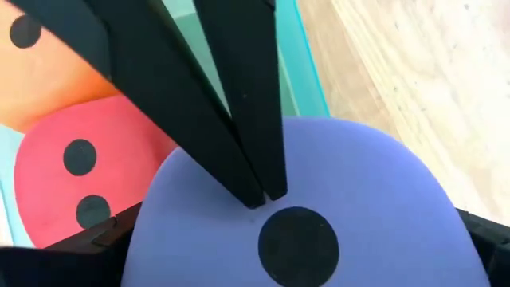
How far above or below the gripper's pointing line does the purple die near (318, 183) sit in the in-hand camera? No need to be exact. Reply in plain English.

You need 23 millimeters up.

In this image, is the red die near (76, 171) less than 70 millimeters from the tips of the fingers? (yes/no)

No

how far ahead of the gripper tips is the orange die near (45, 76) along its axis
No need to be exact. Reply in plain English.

Roughly 37 millimeters.

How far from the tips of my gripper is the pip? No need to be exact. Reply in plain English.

46 millimeters in a straight line.

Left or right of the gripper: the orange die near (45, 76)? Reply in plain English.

Should be left.

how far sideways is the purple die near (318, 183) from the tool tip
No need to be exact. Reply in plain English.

6 millimeters right or so.

